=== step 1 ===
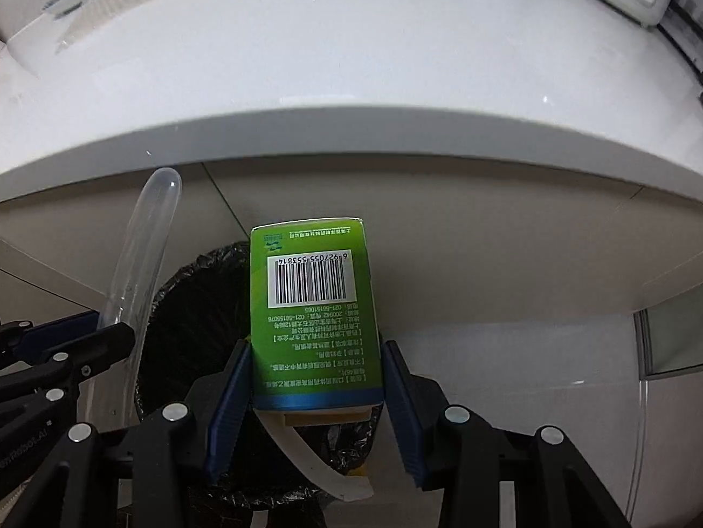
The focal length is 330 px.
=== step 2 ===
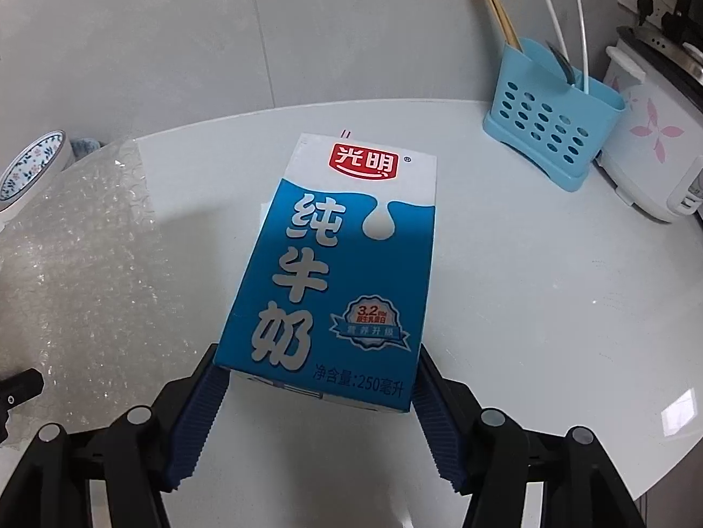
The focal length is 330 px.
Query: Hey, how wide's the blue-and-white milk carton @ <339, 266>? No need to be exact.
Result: It measures about 59 mm.
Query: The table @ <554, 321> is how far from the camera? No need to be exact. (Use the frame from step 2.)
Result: Close to 245 mm.
